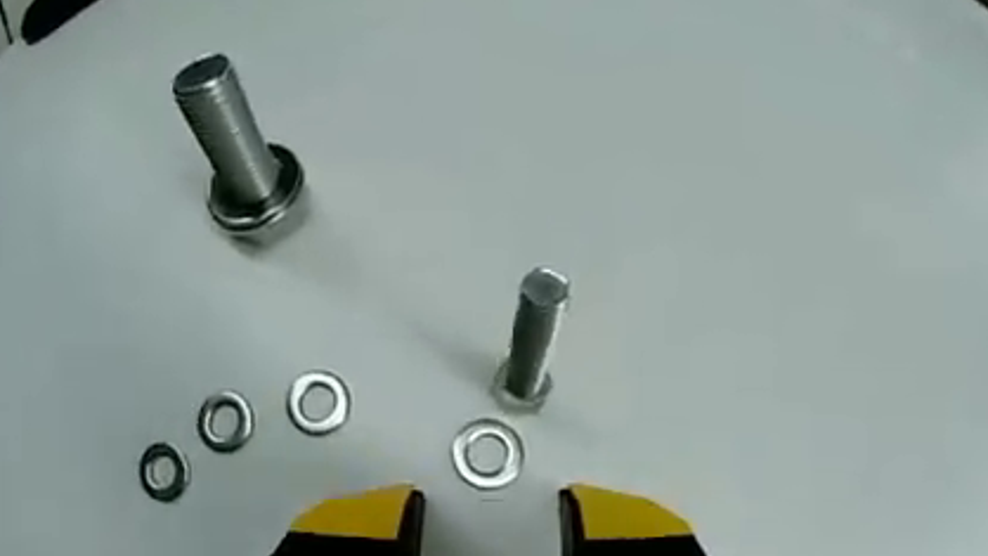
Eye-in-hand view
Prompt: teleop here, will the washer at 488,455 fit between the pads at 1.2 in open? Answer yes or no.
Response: Yes.

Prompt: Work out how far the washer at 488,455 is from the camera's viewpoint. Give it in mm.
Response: 131 mm.

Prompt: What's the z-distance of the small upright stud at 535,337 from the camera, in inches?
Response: 3.9 in.

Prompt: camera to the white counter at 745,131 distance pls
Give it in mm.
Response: 198 mm.

